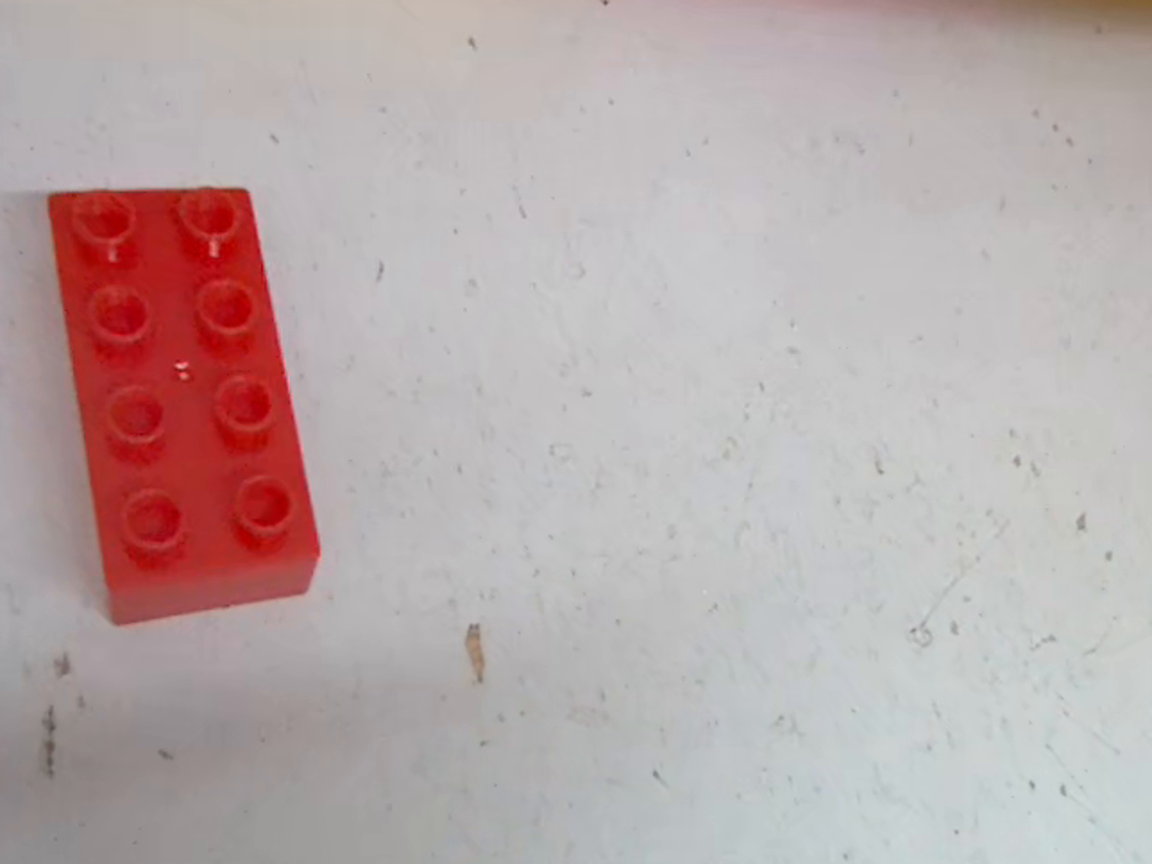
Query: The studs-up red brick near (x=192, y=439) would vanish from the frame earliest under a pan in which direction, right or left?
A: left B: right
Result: B: right
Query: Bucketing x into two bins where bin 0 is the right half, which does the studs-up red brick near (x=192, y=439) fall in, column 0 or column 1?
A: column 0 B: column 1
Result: B: column 1
